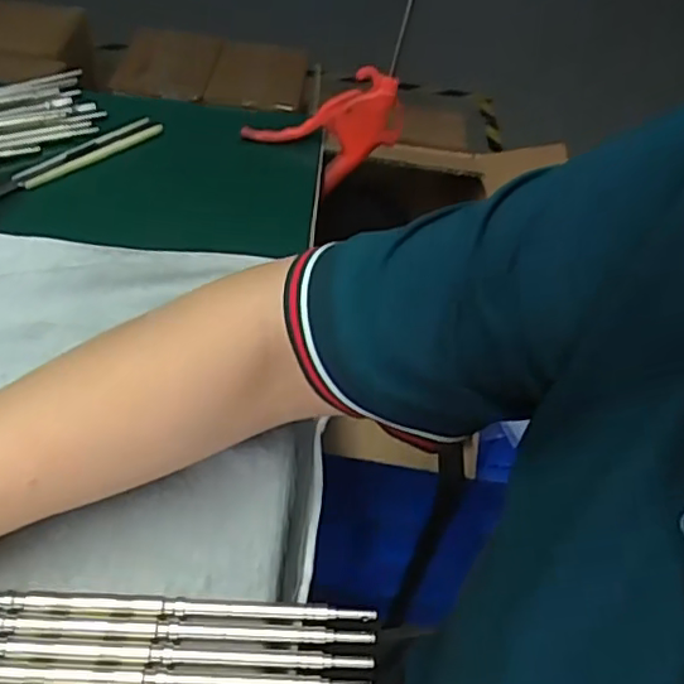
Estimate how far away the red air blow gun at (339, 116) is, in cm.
54.6
